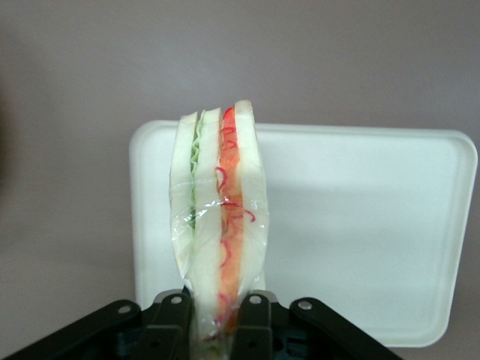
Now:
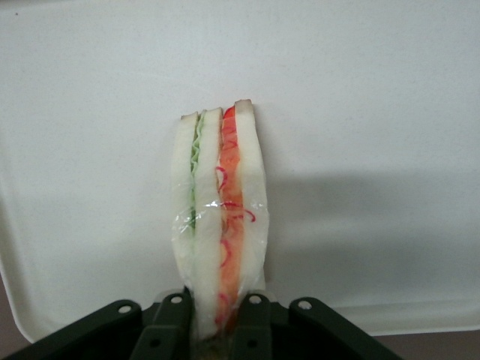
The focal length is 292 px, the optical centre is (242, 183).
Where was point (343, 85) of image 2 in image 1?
[370, 203]
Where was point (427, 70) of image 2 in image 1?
[415, 202]
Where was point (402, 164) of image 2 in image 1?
[395, 250]
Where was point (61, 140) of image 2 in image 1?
hidden
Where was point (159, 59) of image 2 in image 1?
[268, 173]
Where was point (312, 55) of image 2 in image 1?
[356, 185]
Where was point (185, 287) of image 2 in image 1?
on the gripper
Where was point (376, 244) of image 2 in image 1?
[374, 293]
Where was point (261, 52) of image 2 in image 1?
[328, 179]
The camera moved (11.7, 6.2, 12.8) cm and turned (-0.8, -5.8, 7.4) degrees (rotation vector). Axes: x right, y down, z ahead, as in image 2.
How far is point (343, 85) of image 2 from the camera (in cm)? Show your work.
In image 1: (370, 203)
Lens distortion: small
With the camera's turn undone = (370, 203) rotated by (0.8, 5.8, -7.4) degrees = (408, 180)
Shift in y = 180 - 85 = 95 px
Pixels from centre = 180 - 183 = -3 px
Depth = (focal length * move down - pixels from centre * move ahead) / shift = (292 * 6.2 - (-3) * 12.8) / 95 = (1810.4 - (-38.4)) / 95 = 1848.8 / 95 = 19.5 cm
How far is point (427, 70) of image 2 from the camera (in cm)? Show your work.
In image 1: (415, 202)
Lens distortion: small
With the camera's turn undone = (415, 202) rotated by (0.8, 5.8, -7.4) degrees = (458, 173)
Shift in y = 173 - 70 = 103 px
Pixels from centre = 173 - 183 = -10 px
Depth = (focal length * move down - pixels from centre * move ahead) / shift = (292 * 6.2 - (-10) * 12.8) / 103 = (1810.4 - (-128)) / 103 = 1938.4 / 103 = 18.8 cm
